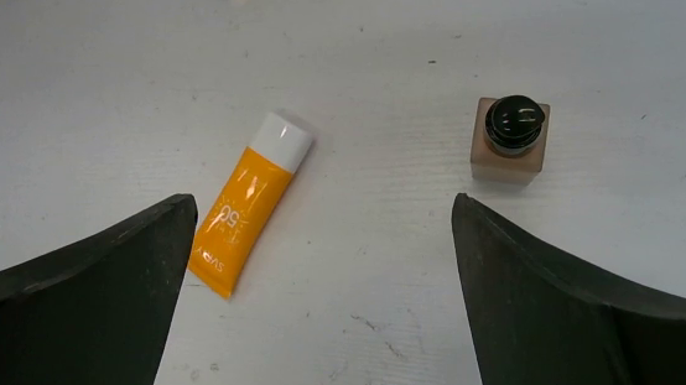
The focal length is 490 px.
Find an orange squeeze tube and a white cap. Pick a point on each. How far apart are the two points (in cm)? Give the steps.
Orange squeeze tube: at (225, 238), depth ~ 30.0 cm
White cap: at (281, 140), depth ~ 29.7 cm
Offset across the image ~ 7.0 cm
Depth offset = 30.0 - 29.7 = 0.3 cm
Distance = sqrt(offset across the image**2 + depth offset**2) = sqrt(7.0**2 + 0.3**2) = 7.0 cm
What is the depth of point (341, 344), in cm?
28.7
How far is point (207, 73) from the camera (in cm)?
34.2
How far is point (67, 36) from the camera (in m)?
0.383
